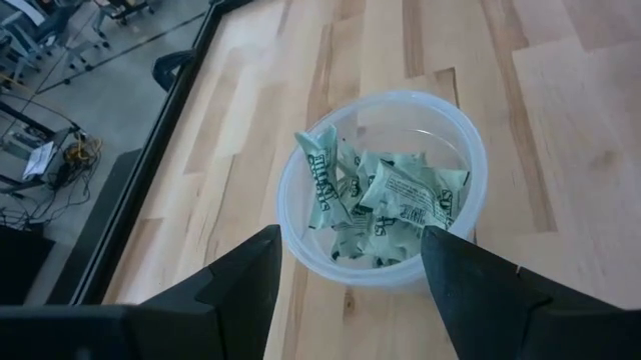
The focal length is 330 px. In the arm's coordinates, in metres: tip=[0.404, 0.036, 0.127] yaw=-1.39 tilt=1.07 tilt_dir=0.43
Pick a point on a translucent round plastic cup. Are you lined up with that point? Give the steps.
Translucent round plastic cup: pixel (397, 121)
Going straight down, the gripper lands at: (380, 273)
Offset right in the image ~ 0.019 m
Offset up in the image ~ 0.087 m
Image right, in the arm's axes = (cos(yaw), sin(yaw)) = (cos(-1.39), sin(-1.39)) = (0.180, -0.984)
Image up, in the arm's axes = (-sin(yaw), cos(yaw)) = (0.984, 0.180)
Move = offset right * image right + offset up * image up = 0.019 * (0.180, -0.984) + 0.087 * (0.984, 0.180) = (0.089, -0.003) m
Target = tip + move = (0.404, 0.036) + (0.089, -0.003) = (0.493, 0.033) m
Distance to move = sqrt(0.089**2 + (-0.003)**2) = 0.089 m
Lined up (within 0.02 m)? 0.089 >= 0.02, so no
